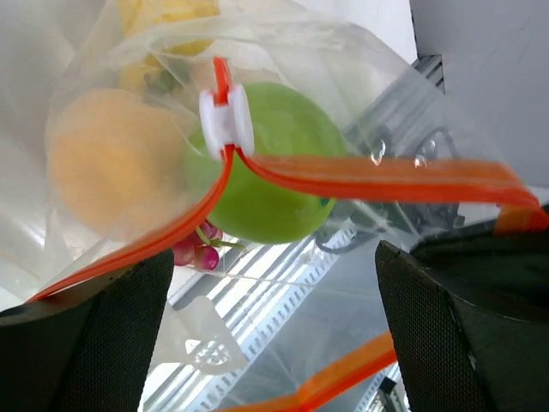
Is pixel <531, 139> further back in the scene than pixel <146, 184>? Yes or no?
Answer: Yes
Say whether pixel <315, 31> sits closer to the lens than pixel <135, 328> does. Yes or no?
Answer: No
How far apart, point to point, are pixel <135, 328> and pixel <45, 86>? No need to be exact. Spell it out.
Answer: One hundred ninety-five millimetres
Which one is less deep in the scene, pixel <45, 86> or pixel <243, 226>?
Answer: Pixel <243, 226>
Compute the norm of the vector from pixel <99, 315> to pixel <146, 184>. No need to be exact. Spell it out.
Answer: One hundred twelve millimetres
Work out how far pixel <99, 315> is from the camera's viewpoint. No need to be exact. Spell it out.
Answer: Eighty-eight millimetres
Estimate how far pixel <531, 139> lies from pixel <315, 31> in the physical scene. No need to be exact. Spell it out.
Answer: Four hundred seventy millimetres
